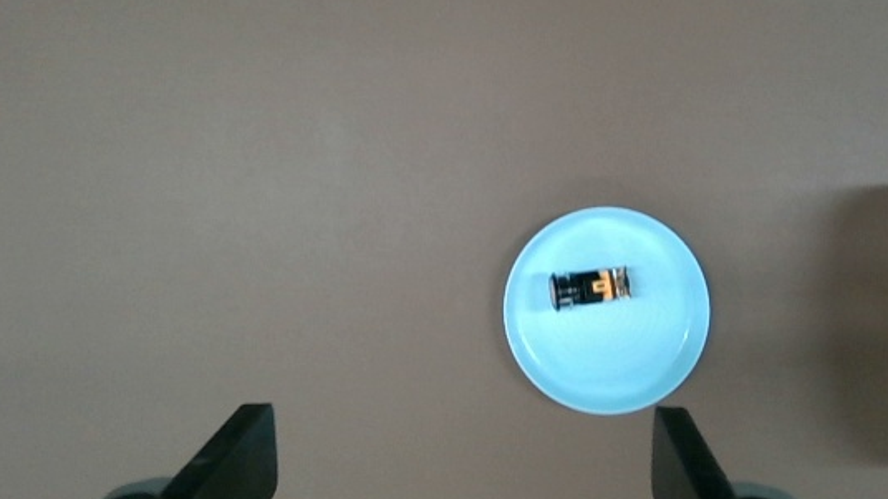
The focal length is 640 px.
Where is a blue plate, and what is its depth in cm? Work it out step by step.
Pixel: (615, 357)
Edges: (606, 208), (606, 413)
Size in pixels = 413 − 208 = 205 px
Actual size ≈ 18.7 cm
Depth = focal length × actual size / size in pixels = 640 × 18.7 / 205 = 58.4 cm
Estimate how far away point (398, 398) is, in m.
0.603
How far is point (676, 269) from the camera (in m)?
0.589
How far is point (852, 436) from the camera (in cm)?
58.9
